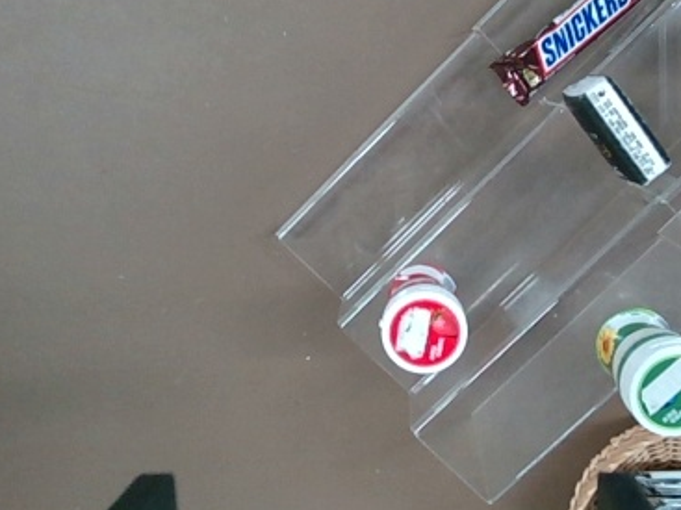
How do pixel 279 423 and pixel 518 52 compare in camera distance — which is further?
pixel 279 423

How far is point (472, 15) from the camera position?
56.5cm

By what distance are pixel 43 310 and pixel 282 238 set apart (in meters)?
0.206

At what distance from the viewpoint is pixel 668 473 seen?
58.2cm

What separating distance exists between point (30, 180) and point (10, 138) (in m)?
0.036

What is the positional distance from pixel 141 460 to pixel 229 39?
0.362 meters

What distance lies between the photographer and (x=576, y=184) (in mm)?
580

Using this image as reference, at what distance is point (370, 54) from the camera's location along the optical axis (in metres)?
0.580

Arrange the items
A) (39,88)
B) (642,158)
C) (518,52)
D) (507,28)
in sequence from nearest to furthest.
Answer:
(642,158) < (518,52) < (507,28) < (39,88)

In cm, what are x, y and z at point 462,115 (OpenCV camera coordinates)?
(9.8, -11.2, 58.0)

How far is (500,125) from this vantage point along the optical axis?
57.9 centimetres

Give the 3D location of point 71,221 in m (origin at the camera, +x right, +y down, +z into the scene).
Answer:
(-0.214, -0.028, 0.629)

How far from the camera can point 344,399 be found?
638 mm

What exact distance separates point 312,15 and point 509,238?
237 millimetres

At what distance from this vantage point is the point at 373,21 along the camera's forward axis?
0.574 meters

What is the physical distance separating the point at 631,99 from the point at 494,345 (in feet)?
0.748

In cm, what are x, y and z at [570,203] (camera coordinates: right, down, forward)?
(18.8, -4.2, 58.4)

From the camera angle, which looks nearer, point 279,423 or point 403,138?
point 403,138

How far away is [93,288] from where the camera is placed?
0.640m

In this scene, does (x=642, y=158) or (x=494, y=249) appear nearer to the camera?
(x=642, y=158)

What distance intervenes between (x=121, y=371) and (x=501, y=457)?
324 mm

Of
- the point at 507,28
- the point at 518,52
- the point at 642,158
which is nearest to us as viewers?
the point at 642,158

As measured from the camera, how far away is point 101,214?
24.63 inches
